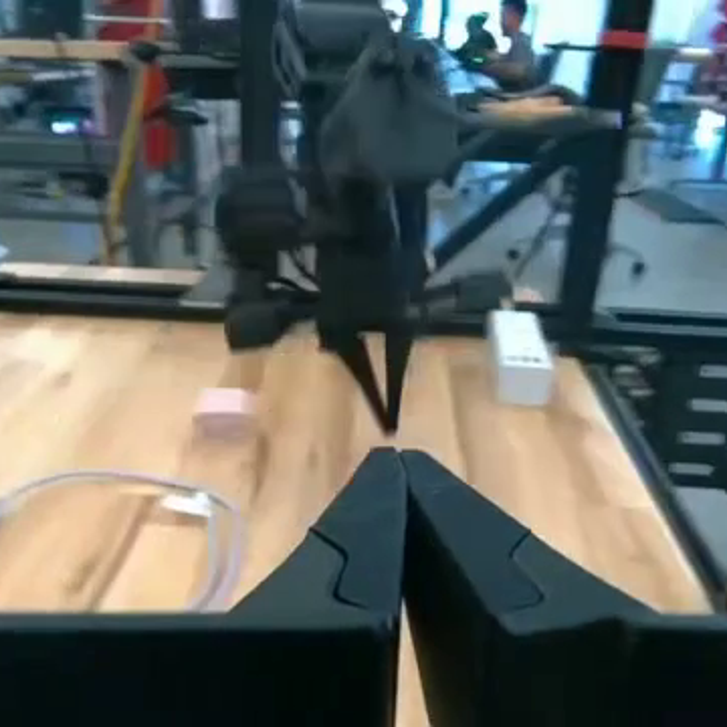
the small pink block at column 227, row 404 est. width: 4.5 cm
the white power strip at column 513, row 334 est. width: 5.4 cm
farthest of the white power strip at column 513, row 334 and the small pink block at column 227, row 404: the white power strip
